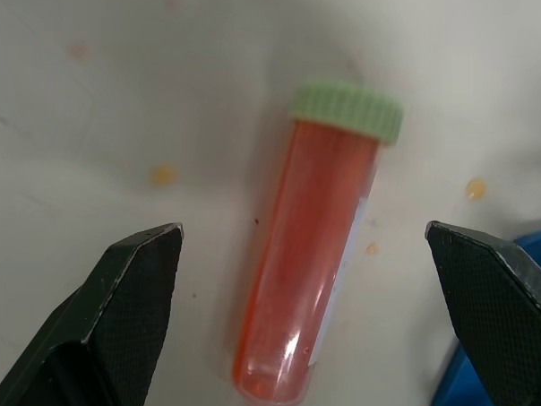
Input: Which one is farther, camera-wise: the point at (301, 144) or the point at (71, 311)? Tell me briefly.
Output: The point at (301, 144), I'd say.
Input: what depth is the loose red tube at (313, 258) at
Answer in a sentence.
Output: I'd estimate 12 centimetres.
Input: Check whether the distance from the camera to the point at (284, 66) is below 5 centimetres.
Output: no
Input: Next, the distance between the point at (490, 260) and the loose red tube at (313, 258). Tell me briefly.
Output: About 5 centimetres.
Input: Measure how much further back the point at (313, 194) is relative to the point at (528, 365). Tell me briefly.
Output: 5 centimetres behind.
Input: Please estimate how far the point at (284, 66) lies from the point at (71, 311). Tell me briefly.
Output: roughly 9 centimetres
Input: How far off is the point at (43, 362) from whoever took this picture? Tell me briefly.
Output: 5 centimetres.
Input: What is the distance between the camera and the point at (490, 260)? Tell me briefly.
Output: Somewhere near 7 centimetres.
